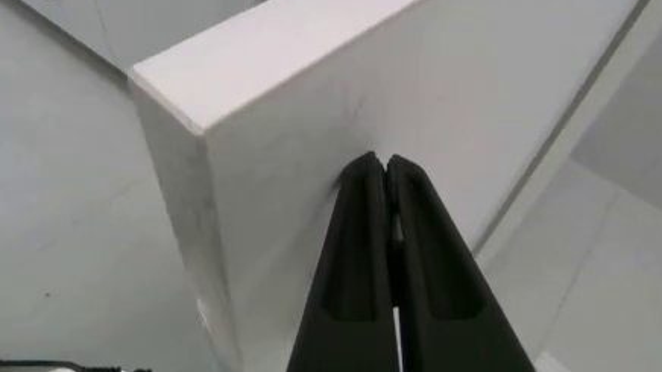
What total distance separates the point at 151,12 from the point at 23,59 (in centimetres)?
51.0

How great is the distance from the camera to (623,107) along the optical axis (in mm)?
992

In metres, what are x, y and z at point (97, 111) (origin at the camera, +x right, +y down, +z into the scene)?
(-0.479, -0.153, 1.034)

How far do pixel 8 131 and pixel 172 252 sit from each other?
43.7 centimetres

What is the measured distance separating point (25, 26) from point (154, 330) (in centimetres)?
83.9

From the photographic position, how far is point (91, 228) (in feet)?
2.879

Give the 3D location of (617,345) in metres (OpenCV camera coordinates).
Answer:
(0.483, 0.270, 0.809)

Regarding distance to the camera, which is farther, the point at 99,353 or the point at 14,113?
the point at 14,113

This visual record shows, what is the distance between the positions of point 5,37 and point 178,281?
766mm

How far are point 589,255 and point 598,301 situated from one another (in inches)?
3.72

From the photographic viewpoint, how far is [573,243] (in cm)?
92.6

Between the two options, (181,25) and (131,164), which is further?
(131,164)

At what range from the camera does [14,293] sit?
78.7cm

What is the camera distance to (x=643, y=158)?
1.039m

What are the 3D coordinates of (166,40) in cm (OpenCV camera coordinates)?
(-26.4, -23.4, 80.2)

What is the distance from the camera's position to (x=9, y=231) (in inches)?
33.43

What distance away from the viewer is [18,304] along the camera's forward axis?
77.7 cm

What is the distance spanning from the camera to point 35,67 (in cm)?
109.6

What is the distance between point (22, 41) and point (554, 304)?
1.254 meters

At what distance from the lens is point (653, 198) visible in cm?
107.1
